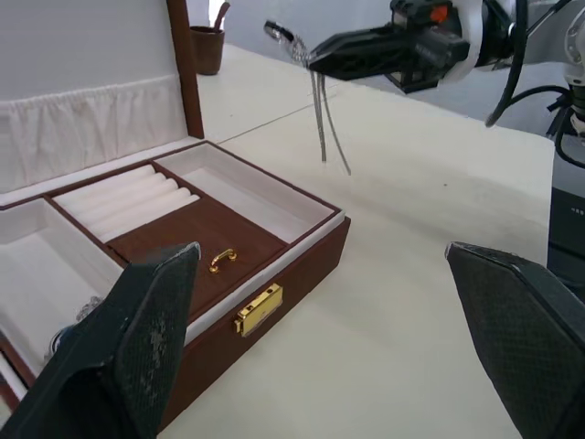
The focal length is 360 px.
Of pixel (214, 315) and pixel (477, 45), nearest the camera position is pixel (214, 315).
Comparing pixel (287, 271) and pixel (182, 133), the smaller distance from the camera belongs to pixel (287, 271).
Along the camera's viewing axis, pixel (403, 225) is 381 millimetres out.
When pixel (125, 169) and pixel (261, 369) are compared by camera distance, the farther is pixel (125, 169).
